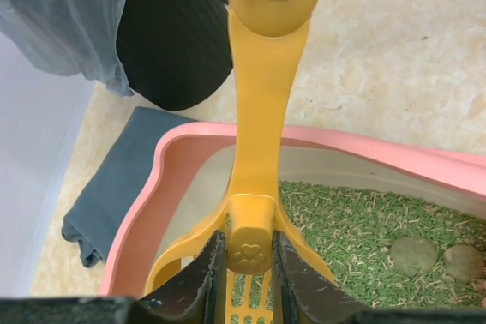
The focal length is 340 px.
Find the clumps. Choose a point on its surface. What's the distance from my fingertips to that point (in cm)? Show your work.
Where the fingertips would meet: pixel (251, 240), depth ≈ 14.9 cm
Clumps: pixel (414, 254), depth ≈ 28.2 cm
Forward = object depth - fingertip depth = 28.2 - 14.9 = 13.3 cm
Right of the fingertips ≈ 13.9 cm
Down from the fingertips ≈ 2.9 cm
Distance = √(forward² + right² + down²) = √(13.3² + 13.9² + 2.9²) = 19.5 cm
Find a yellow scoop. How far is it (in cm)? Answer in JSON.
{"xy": [267, 120], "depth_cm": 13.0}
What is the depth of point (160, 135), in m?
0.49
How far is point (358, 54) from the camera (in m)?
0.41
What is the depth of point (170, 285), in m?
0.09
